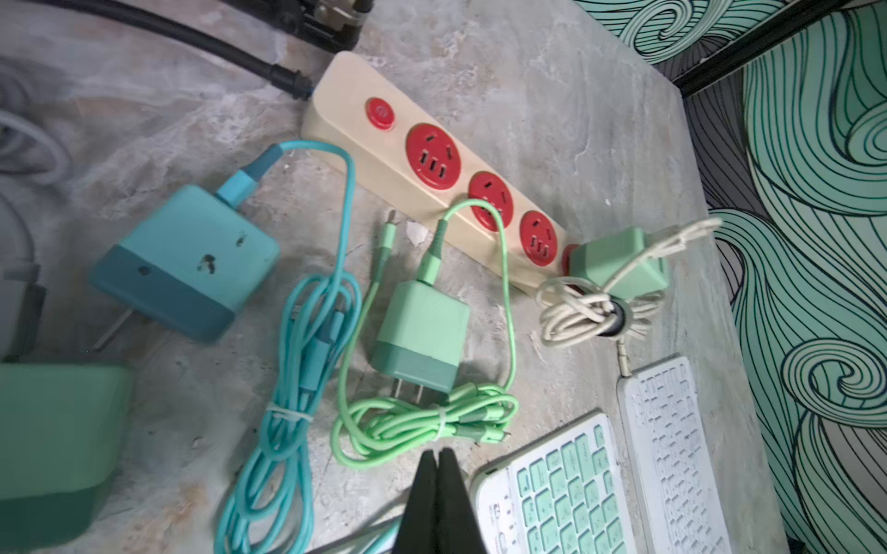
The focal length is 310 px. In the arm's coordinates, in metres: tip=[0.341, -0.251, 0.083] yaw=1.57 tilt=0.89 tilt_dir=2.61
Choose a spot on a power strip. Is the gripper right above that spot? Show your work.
Power strip: pixel (417, 166)
Where the gripper would land: (372, 431)
Error right in the image ≈ 0.014 m
Error up in the image ≈ 0.125 m
Image right, in the arm's axes = (cos(yaw), sin(yaw)) = (cos(1.57), sin(1.57)) = (0.001, 1.000)
Image up, in the arm's axes = (-sin(yaw), cos(yaw)) = (-1.000, 0.001)
Move = error right × image right + error up × image up = 0.014 × (0.001, 1.000) + 0.125 × (-1.000, 0.001) = (-0.125, 0.014) m
Goal = tip + move = (0.341, -0.251) + (-0.125, 0.014) = (0.216, -0.237) m
Distance to move = √((-0.125)² + 0.014²) = 0.126 m
Lined up (within 0.02 m)? 0.126 ≥ 0.02, so no
